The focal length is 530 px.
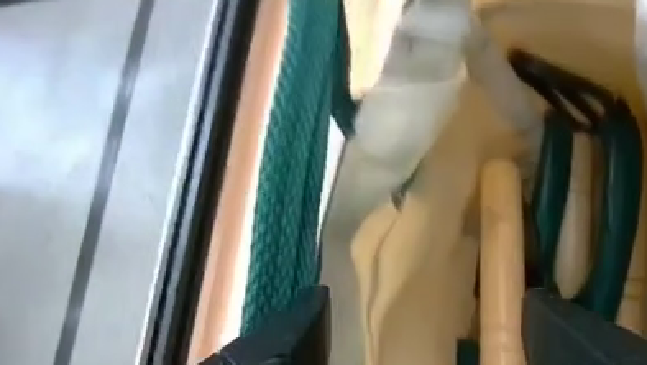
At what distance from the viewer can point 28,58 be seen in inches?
91.11

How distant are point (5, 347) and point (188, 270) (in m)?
1.871

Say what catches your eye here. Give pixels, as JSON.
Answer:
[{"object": "wooden handle", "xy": [503, 291]}]

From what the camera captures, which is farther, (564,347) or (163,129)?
(163,129)

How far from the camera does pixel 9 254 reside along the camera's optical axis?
200.4 centimetres

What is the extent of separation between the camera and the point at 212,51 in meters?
0.392

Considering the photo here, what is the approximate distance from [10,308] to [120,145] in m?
0.688

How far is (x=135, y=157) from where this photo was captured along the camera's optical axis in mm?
1804

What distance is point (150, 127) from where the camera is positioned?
1808 mm

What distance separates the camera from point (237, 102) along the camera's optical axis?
38.3cm

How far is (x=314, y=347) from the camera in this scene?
0.086 m

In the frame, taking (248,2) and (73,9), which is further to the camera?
(73,9)

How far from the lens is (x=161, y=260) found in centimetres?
35.9

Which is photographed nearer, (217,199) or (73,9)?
(217,199)

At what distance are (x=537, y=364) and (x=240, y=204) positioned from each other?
11.17 inches

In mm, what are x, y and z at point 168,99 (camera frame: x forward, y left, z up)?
(1805, 494, 263)

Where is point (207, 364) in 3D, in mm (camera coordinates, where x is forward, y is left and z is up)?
(73, 16, -25)

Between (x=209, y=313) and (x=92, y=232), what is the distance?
1607 millimetres
